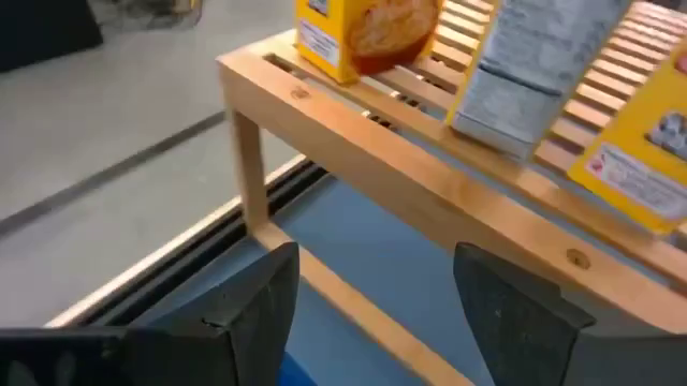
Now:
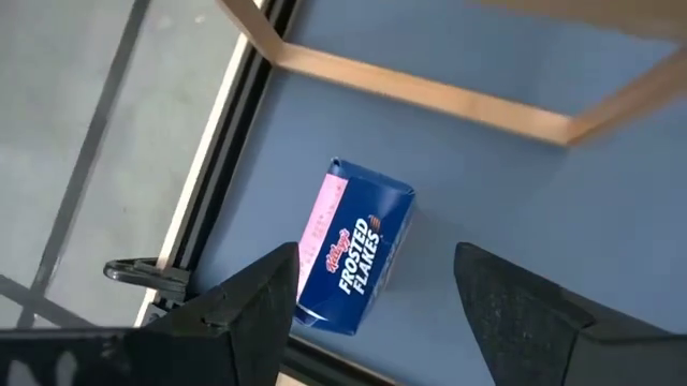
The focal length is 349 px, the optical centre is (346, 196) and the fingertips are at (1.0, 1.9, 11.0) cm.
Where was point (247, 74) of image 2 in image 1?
[221, 228]
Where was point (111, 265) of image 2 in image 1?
out of view
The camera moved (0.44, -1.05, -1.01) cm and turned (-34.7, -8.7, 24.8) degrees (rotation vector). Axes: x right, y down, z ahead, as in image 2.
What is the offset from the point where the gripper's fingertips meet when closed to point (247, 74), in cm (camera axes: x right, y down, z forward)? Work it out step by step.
Same point in image 1: (221, 228)
Lens distortion: small, but the parallax is too slight for a reliable depth
Estimated depth ≈ 29.5 cm
Right of the camera = (x - centre x) * depth / focal length = (247 - 346) * 29.5 / 349 = -8.4 cm
Down from the camera = (y - centre y) * depth / focal length = (74 - 196) * 29.5 / 349 = -10.3 cm
From the fingertips = (right, down, depth) - fingertips = (-8.4, -10.3, 29.5) - (1.0, 1.9, 11.0) = (-9.4, -12.2, 18.5) cm
Would the fingertips close on that exact spot? no
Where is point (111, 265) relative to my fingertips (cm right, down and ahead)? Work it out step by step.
Same point in image 1: out of view, so can't triangulate
Estimated depth ≈ 27.7 cm
Right of the camera ≈ -18.9 cm
Down from the camera ≈ 5.6 cm
From the fingertips = (right, down, depth) - fingertips = (-18.9, 5.6, 27.7) - (1.0, 1.9, 11.0) = (-19.9, 3.7, 16.7) cm
Would the fingertips close on that exact spot? no
